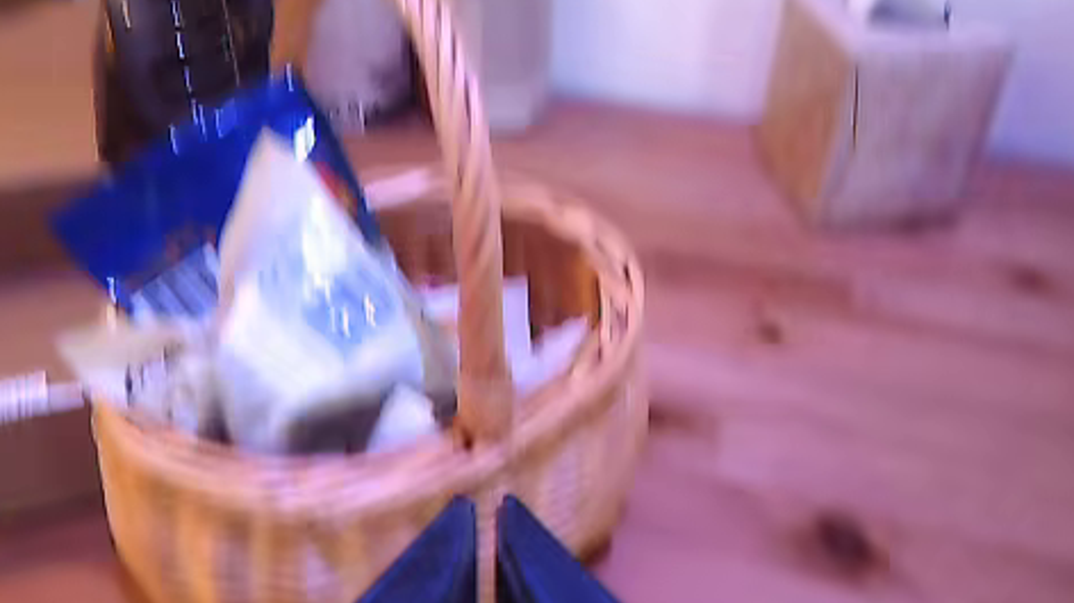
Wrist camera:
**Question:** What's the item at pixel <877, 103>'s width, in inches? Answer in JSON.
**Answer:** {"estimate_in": 5.4}

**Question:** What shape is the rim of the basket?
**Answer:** Round or oval

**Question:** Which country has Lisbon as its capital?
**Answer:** Portugal

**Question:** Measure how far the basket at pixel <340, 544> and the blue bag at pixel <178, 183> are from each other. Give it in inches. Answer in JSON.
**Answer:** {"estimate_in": 5.6}

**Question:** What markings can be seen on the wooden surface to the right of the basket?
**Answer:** It has wood grain with several dark knots.

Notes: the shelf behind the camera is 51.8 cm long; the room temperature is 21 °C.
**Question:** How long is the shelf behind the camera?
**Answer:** 51.8 cm

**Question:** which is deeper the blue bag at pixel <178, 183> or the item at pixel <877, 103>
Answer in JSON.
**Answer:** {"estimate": "item at pixel <877, 103>"}

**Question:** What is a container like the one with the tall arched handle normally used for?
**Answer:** Holding and carrying things

